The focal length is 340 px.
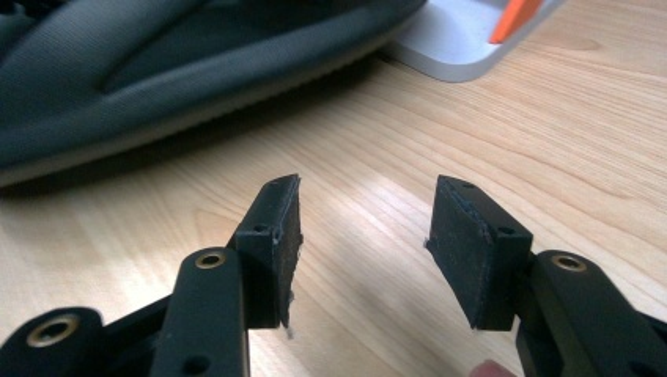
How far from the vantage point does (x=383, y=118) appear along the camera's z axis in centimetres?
19.0

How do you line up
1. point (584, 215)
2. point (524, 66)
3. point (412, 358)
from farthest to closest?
1. point (524, 66)
2. point (584, 215)
3. point (412, 358)

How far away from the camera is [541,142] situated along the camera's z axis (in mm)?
167

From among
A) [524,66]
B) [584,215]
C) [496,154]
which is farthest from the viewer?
[524,66]

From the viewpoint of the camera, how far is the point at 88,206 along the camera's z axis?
0.603ft

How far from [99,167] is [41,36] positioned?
0.312 ft

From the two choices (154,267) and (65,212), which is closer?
(154,267)

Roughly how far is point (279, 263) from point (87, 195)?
17.1cm

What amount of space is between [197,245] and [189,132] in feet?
0.257

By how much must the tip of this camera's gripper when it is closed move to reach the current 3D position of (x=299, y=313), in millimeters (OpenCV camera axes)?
(-22, 44, 25)

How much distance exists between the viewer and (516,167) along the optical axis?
0.528ft

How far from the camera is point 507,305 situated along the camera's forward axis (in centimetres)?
7.5

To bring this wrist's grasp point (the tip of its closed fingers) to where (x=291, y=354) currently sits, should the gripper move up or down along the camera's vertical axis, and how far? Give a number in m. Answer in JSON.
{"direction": "down", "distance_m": 0.057}

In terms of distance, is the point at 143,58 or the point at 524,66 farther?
the point at 524,66

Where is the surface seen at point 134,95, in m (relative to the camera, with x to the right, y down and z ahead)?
(-0.078, -0.036, 0.133)

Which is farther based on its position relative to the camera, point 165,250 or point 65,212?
point 65,212

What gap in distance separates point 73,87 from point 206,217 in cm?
7.6

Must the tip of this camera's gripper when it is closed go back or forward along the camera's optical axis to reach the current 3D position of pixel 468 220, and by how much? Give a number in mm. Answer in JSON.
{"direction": "back", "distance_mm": 32}

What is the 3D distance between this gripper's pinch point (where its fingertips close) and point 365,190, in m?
0.054

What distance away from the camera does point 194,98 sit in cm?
13.9

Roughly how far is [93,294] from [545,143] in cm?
22.4

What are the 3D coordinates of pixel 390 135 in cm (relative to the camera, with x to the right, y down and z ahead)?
(3.1, -2.8, 18.2)

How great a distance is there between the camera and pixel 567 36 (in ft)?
0.677

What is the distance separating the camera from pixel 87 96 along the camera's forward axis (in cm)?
12.9

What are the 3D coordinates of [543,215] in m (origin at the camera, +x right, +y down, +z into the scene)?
(0.090, 0.012, 0.146)

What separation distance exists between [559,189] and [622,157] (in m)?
0.035

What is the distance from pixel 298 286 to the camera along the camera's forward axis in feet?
0.472
